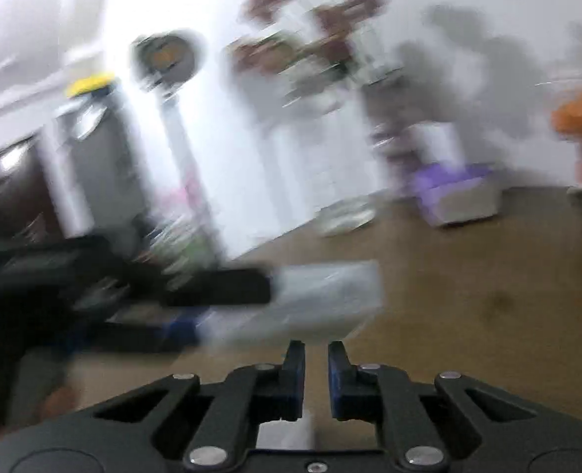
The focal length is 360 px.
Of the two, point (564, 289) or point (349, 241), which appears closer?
point (564, 289)

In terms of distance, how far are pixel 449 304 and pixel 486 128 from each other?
0.456m

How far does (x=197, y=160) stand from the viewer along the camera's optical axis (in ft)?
5.573

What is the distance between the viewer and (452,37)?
0.571 meters

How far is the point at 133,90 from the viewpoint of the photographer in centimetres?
220.7

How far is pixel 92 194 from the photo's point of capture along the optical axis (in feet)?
8.064

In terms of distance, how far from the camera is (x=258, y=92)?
114.0cm

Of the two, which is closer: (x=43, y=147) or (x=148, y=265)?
(x=148, y=265)

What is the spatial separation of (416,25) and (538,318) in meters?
0.622

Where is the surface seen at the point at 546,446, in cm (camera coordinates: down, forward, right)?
(3.5, 4.4, 4.3)

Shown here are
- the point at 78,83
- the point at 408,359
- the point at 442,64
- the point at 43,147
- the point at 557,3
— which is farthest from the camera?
the point at 43,147

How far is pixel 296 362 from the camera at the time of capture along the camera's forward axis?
4.40 inches

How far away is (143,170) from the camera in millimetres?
2568

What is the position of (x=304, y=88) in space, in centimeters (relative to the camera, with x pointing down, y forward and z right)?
(-23.6, 56.0, 1.9)

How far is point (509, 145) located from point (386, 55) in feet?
1.058

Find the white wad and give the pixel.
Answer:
[286,435]

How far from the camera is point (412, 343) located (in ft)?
0.872
